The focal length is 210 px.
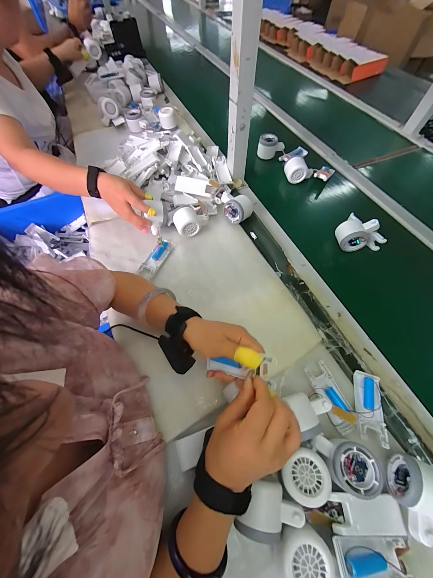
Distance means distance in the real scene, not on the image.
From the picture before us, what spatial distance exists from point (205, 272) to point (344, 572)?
1.494 ft

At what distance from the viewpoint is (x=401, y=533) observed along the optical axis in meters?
0.272

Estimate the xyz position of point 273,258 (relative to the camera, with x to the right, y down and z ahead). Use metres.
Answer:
(0.133, -0.071, 0.499)

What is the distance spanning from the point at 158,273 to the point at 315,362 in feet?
1.180

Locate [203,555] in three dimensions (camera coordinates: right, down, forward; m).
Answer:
(-0.014, 0.285, 0.229)

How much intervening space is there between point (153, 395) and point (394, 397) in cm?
40.5

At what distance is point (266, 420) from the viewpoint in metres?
0.226

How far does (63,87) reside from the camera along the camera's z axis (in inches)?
34.50

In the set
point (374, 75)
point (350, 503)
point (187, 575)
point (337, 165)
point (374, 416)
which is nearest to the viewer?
point (187, 575)

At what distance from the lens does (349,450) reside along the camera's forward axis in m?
0.289

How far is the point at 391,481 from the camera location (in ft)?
0.982

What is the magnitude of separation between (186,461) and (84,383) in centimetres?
18.9

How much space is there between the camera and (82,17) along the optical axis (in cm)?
88.0

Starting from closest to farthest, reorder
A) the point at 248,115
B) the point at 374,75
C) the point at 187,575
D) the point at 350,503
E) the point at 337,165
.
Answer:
1. the point at 187,575
2. the point at 350,503
3. the point at 248,115
4. the point at 337,165
5. the point at 374,75

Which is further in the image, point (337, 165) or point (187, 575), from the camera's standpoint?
point (337, 165)

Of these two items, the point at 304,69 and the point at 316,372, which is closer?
the point at 316,372

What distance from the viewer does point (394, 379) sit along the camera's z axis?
375 mm

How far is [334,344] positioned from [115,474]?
1.279 feet

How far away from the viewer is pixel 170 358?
1.106 feet

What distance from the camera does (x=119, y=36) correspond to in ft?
3.408

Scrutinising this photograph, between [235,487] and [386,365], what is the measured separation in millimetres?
337

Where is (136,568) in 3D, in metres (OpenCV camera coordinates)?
(-0.073, 0.252, 0.194)

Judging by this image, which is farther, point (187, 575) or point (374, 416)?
point (374, 416)
